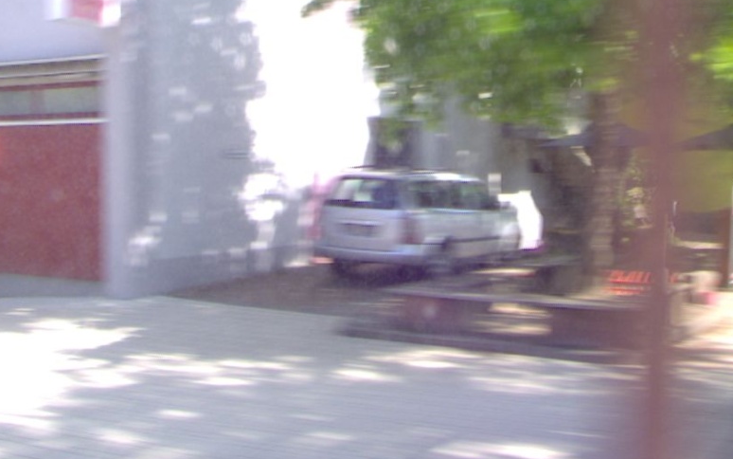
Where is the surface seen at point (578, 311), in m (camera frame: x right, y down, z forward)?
(2.14, 0.79, 9.30)

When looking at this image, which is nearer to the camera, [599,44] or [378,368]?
[378,368]

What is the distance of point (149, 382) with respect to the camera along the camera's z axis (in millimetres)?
7261

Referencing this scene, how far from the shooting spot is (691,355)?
17.8 ft

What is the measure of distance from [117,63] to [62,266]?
8.67 feet

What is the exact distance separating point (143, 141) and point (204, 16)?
2.05 metres

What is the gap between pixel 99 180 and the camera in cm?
1137

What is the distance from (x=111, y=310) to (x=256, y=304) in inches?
63.7

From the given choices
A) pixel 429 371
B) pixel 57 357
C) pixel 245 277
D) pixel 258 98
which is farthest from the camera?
pixel 258 98

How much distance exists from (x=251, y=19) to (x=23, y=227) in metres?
4.28

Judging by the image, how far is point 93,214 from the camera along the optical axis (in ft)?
37.5

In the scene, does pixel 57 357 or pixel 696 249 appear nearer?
pixel 696 249

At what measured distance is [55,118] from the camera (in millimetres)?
12257

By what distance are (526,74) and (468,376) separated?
4.11 meters

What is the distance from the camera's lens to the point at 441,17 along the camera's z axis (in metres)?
7.97

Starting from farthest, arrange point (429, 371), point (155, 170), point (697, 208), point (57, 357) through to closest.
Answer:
point (155, 170) > point (57, 357) > point (429, 371) > point (697, 208)

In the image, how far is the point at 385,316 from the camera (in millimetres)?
8600

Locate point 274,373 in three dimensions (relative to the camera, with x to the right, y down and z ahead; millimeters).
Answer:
(-718, 1090, 7379)

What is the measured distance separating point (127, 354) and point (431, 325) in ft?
9.20

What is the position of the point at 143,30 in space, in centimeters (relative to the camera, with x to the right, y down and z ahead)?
(-283, -243, 1194)

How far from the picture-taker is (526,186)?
10.7ft

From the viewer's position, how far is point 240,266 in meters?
13.7

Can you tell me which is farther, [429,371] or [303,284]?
[303,284]
